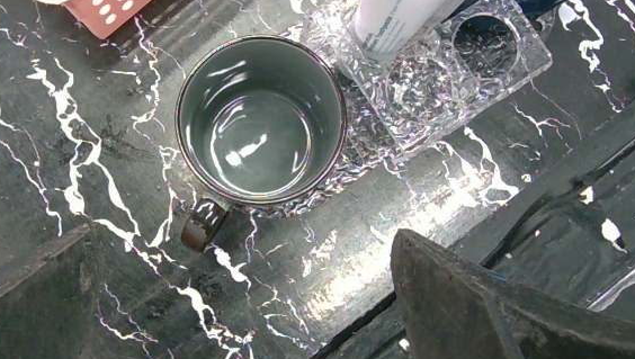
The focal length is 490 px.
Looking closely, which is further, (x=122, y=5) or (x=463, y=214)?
(x=463, y=214)

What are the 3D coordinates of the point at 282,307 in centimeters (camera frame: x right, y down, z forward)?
(-2.5, 8.8, 33.3)

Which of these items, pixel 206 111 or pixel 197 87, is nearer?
pixel 197 87

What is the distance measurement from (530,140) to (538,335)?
0.318 meters

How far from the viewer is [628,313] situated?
1.197 feet

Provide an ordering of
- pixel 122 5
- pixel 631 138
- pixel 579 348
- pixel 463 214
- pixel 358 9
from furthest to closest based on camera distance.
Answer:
pixel 631 138 → pixel 463 214 → pixel 122 5 → pixel 358 9 → pixel 579 348

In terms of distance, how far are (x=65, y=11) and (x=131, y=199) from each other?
5.76 inches

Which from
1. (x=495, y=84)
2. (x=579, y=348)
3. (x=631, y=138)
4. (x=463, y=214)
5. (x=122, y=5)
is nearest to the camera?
(x=579, y=348)

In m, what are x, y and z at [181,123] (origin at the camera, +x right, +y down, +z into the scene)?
(-0.072, -0.030, 0.250)

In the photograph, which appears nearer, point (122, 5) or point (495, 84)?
point (495, 84)

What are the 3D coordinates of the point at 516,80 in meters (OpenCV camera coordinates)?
(0.106, -0.054, 0.279)

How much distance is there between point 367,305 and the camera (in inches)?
13.45

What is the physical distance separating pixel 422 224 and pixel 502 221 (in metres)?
0.060

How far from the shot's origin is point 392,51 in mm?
271

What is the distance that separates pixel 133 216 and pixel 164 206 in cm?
2.3

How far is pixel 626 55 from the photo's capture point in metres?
0.386

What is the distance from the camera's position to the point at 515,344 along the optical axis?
0.086 m

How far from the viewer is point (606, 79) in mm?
382

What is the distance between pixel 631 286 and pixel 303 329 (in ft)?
0.759

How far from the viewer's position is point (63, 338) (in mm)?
111

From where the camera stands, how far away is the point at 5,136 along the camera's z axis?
0.317 metres

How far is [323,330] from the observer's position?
336 millimetres

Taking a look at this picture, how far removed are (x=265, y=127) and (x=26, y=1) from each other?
19.9 cm
